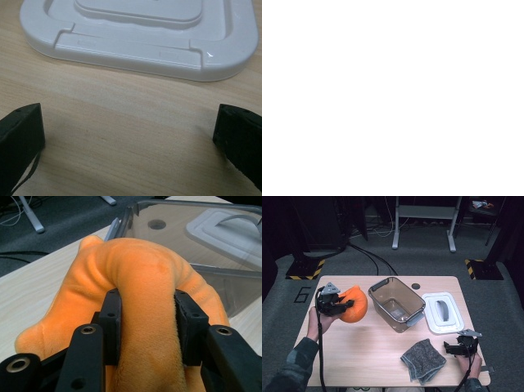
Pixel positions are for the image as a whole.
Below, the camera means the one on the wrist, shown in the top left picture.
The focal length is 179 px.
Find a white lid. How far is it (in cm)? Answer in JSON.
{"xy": [136, 33], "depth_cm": 13.0}
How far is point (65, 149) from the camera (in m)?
0.095
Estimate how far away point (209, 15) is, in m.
0.135
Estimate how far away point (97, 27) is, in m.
0.129
